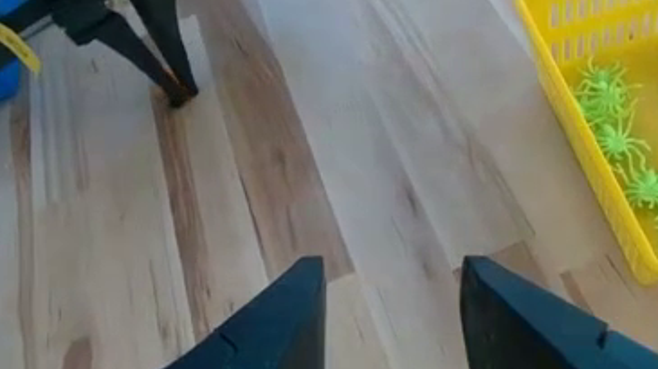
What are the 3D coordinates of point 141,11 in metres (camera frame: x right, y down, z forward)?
(-0.110, -0.102, 0.347)

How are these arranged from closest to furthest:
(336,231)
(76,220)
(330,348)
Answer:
(330,348), (336,231), (76,220)

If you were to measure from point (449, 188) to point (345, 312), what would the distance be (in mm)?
83

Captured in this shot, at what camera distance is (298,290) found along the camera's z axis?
0.088 metres

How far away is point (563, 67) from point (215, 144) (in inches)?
8.01

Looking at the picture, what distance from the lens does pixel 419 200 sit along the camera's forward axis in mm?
304

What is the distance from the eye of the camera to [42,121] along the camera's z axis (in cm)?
40.4

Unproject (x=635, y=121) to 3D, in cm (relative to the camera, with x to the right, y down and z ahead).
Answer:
(15.3, -3.1, 28.6)

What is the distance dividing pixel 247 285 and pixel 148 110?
0.148 m

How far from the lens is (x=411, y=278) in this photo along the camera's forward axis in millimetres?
285

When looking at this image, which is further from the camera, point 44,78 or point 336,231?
point 44,78

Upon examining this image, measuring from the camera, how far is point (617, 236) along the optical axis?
10.20 inches

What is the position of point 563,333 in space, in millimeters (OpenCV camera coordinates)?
(30, 19, 73)

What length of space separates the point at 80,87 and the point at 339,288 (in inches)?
9.70

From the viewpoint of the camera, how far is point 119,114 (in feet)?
1.279

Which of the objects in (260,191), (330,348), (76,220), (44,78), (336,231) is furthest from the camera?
(44,78)

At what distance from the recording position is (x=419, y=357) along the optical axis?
266 mm

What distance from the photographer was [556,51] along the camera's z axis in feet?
0.994

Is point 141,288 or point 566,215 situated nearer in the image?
point 566,215

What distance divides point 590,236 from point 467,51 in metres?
0.131

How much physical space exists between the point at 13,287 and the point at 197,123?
14.2 centimetres

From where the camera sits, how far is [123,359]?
304mm

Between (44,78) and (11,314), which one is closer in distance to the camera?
(11,314)
